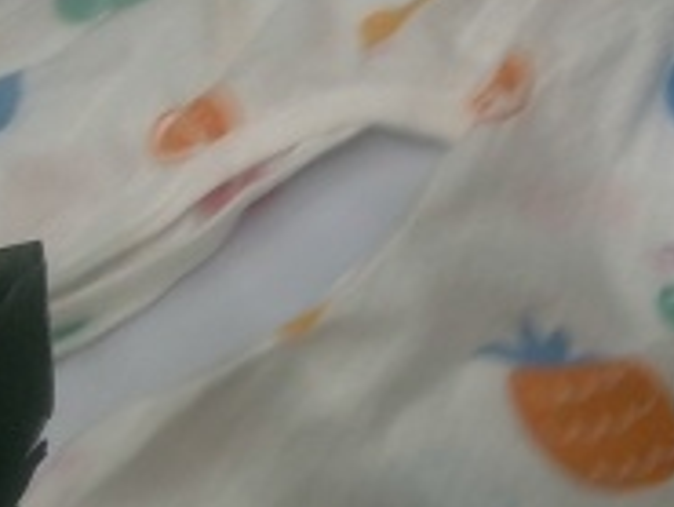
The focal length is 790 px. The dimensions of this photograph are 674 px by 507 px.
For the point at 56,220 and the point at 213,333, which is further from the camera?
the point at 56,220

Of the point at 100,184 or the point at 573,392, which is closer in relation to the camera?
the point at 573,392

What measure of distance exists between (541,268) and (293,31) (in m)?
0.10

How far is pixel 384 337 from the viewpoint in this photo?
176mm

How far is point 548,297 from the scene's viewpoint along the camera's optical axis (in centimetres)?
17.8

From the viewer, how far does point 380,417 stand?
0.547 ft

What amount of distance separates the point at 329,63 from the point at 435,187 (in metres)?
0.05

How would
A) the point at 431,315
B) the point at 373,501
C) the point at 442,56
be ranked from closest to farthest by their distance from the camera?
the point at 373,501, the point at 431,315, the point at 442,56

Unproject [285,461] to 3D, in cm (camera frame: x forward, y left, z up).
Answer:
(16.3, 1.1, -4.3)

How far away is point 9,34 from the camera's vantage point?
0.811ft

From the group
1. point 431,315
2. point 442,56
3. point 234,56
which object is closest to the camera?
point 431,315

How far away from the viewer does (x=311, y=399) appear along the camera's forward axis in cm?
17.0

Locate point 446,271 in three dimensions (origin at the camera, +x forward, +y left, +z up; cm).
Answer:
(18.4, -2.5, -0.4)

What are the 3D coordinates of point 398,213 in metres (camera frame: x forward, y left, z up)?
(0.193, -0.015, 0.010)

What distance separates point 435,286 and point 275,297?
37 mm

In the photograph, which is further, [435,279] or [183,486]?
[435,279]

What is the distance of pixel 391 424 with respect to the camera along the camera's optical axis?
0.17 m

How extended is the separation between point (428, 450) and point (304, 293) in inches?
1.80

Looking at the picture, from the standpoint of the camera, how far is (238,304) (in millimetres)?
184

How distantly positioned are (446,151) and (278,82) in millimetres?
51

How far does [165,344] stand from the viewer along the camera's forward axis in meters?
0.18

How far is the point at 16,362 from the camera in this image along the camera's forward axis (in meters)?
0.08
